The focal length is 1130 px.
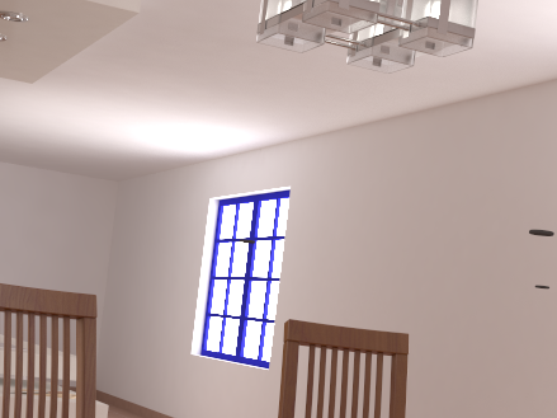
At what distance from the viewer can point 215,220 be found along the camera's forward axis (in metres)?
10.3

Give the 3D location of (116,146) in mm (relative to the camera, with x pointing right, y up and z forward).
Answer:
(-1473, 557, 10310)

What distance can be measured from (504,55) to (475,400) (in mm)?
1876

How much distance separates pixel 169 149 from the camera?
10065 mm

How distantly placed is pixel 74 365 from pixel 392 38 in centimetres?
315

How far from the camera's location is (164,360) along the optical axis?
10791 mm

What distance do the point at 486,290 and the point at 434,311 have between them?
516 millimetres

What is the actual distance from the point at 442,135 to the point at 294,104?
1064mm

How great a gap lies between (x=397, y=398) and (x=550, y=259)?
10.2 ft

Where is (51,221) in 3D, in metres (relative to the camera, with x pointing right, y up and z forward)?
(-2.56, -0.15, 12.72)

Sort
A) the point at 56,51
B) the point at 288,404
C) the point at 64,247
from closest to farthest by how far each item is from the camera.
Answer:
1. the point at 288,404
2. the point at 56,51
3. the point at 64,247

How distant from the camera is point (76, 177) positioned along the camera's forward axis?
42.2ft

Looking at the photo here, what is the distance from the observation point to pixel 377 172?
7.56m

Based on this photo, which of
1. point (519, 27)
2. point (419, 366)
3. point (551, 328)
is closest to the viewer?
point (519, 27)

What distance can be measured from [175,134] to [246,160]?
0.75 metres

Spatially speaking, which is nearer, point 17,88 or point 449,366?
point 449,366

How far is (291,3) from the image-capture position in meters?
2.14

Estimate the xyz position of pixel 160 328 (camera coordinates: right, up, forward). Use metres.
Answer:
(-1.16, -1.17, 11.02)

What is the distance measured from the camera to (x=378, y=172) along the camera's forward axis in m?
7.54

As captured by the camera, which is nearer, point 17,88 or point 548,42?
point 548,42

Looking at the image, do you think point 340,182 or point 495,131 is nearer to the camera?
point 495,131

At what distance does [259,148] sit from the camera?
30.8ft

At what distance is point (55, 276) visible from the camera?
12706 millimetres
